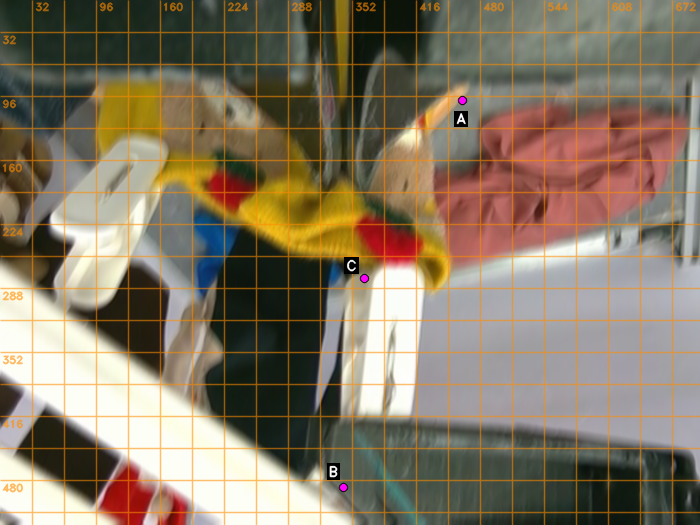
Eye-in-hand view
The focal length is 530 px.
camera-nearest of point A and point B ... point B
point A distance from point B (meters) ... 0.531
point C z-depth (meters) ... 0.144
